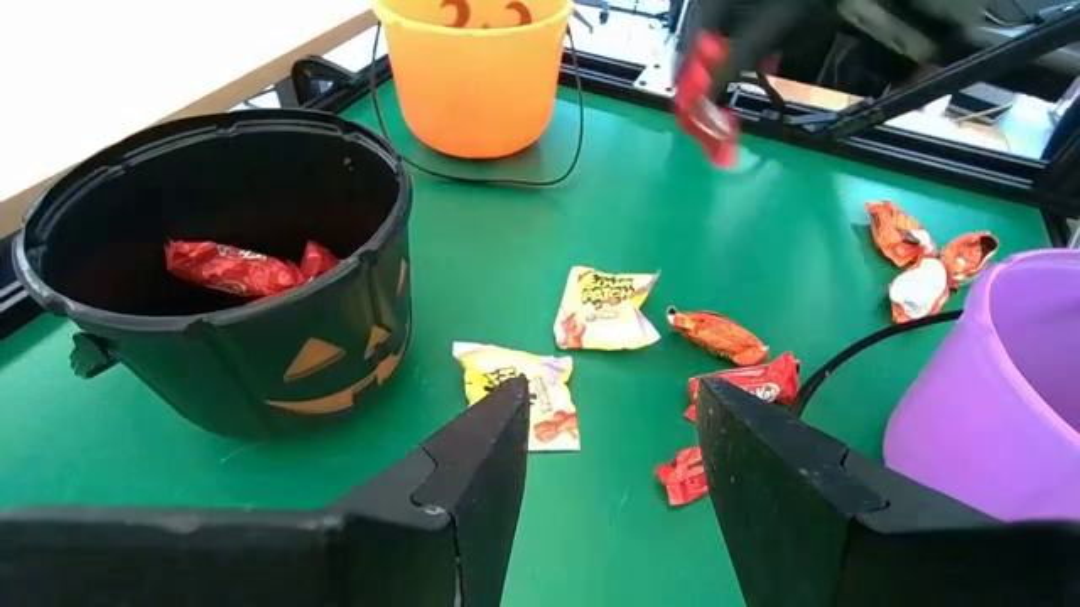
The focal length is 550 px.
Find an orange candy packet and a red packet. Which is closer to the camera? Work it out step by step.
Orange candy packet: at (711, 329), depth: about 37.8 cm
Red packet: at (680, 474), depth: about 31.5 cm
Compare the depths: 31.5 < 37.8
Answer: red packet
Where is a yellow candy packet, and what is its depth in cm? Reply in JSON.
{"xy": [601, 322], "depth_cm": 38.6}
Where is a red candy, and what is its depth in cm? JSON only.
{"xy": [226, 268], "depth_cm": 34.4}
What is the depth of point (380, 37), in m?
0.669
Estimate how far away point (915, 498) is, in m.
0.060
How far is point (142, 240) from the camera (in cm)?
31.3
